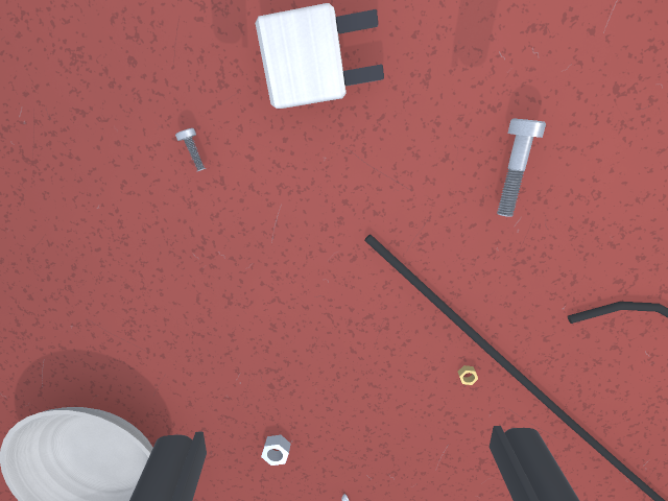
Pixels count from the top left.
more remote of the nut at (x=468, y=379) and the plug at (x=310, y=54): the nut
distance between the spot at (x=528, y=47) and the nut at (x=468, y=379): 18cm
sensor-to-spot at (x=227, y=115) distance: 20cm
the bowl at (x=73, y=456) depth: 28cm
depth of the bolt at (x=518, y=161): 19cm
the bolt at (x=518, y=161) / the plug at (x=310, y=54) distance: 11cm
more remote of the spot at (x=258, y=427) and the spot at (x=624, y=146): the spot at (x=258, y=427)
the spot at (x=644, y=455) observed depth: 26cm
